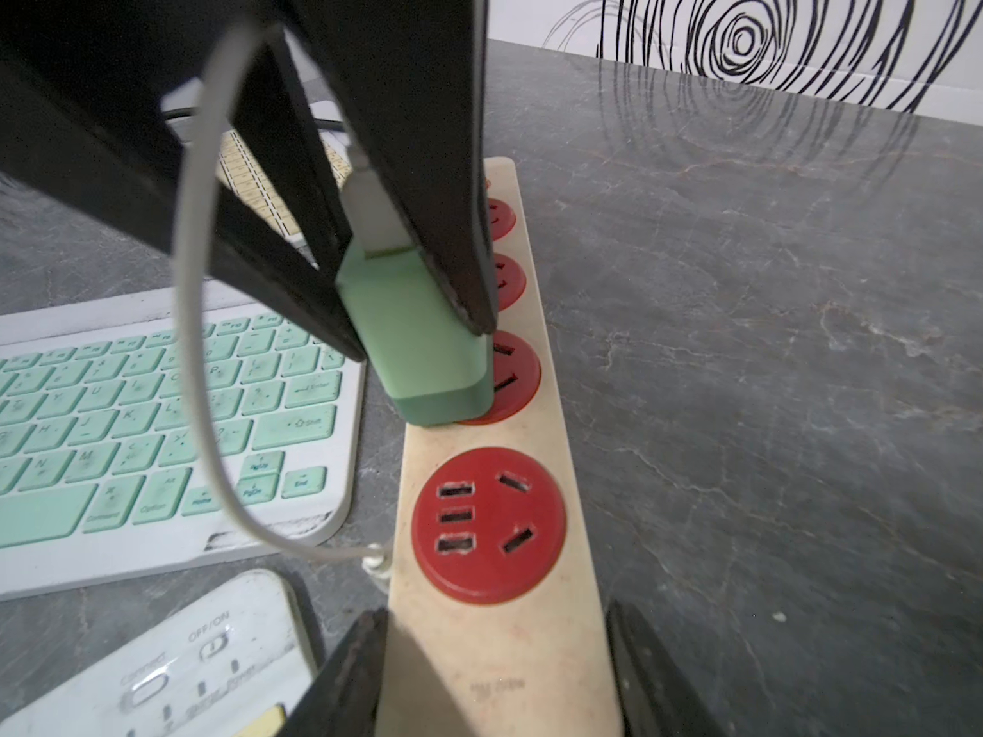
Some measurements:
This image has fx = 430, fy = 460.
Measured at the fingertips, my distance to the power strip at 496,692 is 16 mm.
